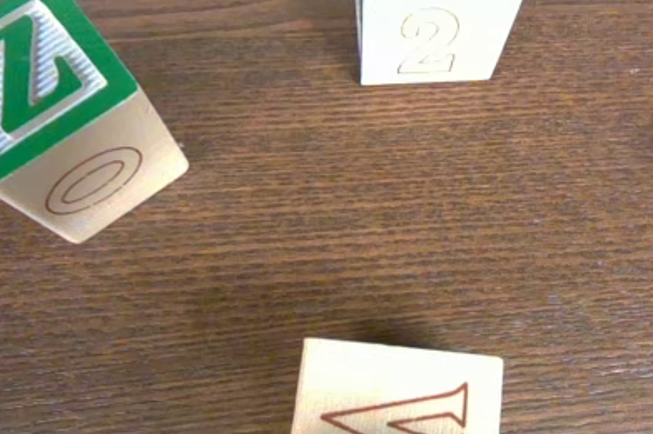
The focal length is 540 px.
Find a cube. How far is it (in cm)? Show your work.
Pixel: (433, 29)
Endpoints: (359, 35), (506, 35)
Size in the image = 506 - 359 = 147 px
Actual size ≈ 3.1 cm
Depth = focal length × actual size / size in the image = 540 × 3.1 / 147 = 11.4 cm
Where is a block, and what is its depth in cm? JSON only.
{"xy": [32, 97], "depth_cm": 8.9}
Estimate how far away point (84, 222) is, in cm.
11.1
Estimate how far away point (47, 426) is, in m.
0.107
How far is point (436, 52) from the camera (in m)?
0.118
